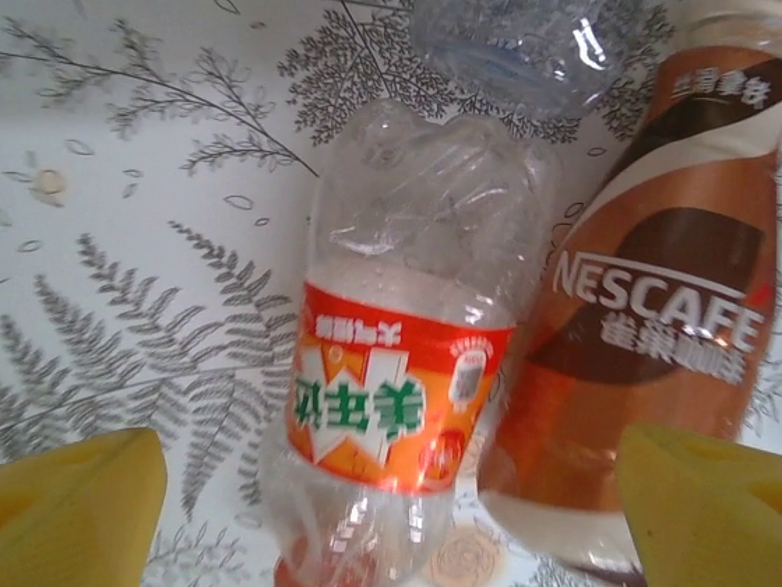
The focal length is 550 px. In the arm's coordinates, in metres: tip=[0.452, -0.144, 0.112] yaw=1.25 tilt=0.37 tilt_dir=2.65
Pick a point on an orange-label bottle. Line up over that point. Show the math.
Orange-label bottle: pixel (391, 385)
Going straight down, the gripper lands at: (380, 394)
Offset right in the picture ≈ 0.003 m
Offset up in the picture ≈ 0.002 m
Picture right, in the arm's axes = (cos(yaw), sin(yaw)) = (cos(1.25), sin(1.25)) = (0.315, 0.949)
Picture up, in the arm's axes = (-sin(yaw), cos(yaw)) = (-0.949, 0.315)
Move = offset right × picture right + offset up × picture up = 0.003 × (0.315, 0.949) + 0.002 × (-0.949, 0.315) = (-0.001, 0.003) m
Goal = tip + move = (0.452, -0.144) + (-0.001, 0.003) = (0.451, -0.141) m
Length of the move = √((-0.001)² + 0.003²) = 0.003 m
Lined up before moving (within 0.02 m)? 0.003 < 0.02, so yes
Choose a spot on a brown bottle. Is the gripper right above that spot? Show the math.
Brown bottle: pixel (648, 329)
Going straight down, the gripper lands at: (380, 394)
Offset right in the picture ≈ 0.062 m
Offset up in the picture ≈ 0.012 m
Picture right, in the arm's axes = (cos(yaw), sin(yaw)) = (cos(1.25), sin(1.25)) = (0.315, 0.949)
Picture up, in the arm's axes = (-sin(yaw), cos(yaw)) = (-0.949, 0.315)
Move = offset right × picture right + offset up × picture up = 0.062 × (0.315, 0.949) + 0.012 × (-0.949, 0.315) = (0.008, 0.063) m
Goal = tip + move = (0.452, -0.144) + (0.008, 0.063) = (0.460, -0.081) m
Length of the move = √(0.008² + 0.063²) = 0.064 m
Lined up (within 0.02 m)? 0.064 ≥ 0.02, so no
